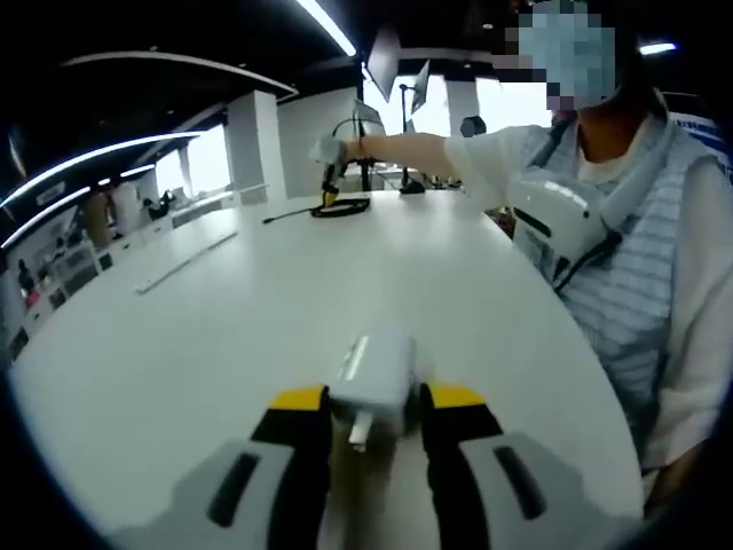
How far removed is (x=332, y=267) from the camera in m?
0.30

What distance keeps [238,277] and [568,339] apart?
1.225ft

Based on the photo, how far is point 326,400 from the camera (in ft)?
0.29

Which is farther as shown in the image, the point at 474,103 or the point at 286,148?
the point at 286,148

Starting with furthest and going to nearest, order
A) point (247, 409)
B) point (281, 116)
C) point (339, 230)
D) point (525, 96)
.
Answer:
point (281, 116)
point (525, 96)
point (339, 230)
point (247, 409)

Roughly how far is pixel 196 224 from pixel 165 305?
80.5cm

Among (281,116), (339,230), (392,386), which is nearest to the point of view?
(392,386)

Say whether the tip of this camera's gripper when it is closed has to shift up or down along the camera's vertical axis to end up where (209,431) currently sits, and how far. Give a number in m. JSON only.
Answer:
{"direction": "down", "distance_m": 0.046}

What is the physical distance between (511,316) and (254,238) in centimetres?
47.2

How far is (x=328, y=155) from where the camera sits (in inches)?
20.66

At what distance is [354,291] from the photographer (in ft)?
0.79

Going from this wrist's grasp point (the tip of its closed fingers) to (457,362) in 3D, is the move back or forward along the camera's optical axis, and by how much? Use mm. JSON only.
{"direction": "forward", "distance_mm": 21}

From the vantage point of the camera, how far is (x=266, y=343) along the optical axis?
0.18 meters

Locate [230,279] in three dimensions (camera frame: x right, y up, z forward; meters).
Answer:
(-0.194, -0.007, 0.293)

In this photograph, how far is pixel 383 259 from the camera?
0.30 m

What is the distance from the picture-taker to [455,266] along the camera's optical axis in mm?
270

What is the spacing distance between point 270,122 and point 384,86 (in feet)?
13.52

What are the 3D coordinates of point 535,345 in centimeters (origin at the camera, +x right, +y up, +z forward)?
(12.2, -5.3, 14.5)

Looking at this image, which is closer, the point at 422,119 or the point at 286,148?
the point at 422,119

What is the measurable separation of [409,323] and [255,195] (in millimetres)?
4206

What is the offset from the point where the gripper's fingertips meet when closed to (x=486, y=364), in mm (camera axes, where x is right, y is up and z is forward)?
(78, -10, 15)

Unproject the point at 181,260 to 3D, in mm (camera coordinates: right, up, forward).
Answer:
(-406, 28, 398)

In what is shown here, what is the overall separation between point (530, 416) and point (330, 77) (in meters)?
5.46

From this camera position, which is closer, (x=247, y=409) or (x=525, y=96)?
(x=247, y=409)

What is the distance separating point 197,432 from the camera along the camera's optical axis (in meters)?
0.10

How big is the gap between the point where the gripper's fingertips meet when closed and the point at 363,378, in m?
0.02

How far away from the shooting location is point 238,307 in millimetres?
227
